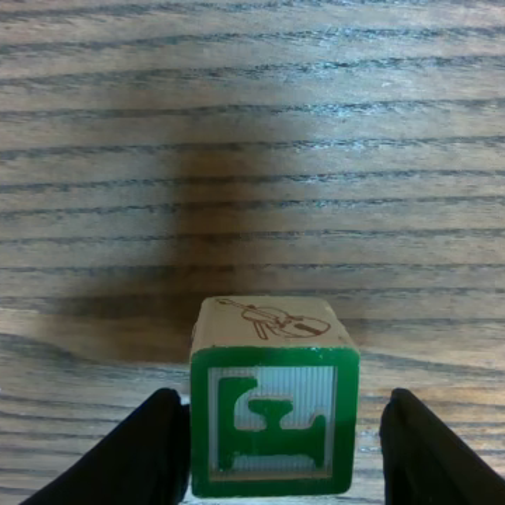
Horizontal and vertical move so the jaws point at the cube at 275,359? 0.1 in right, then 0.8 in up.
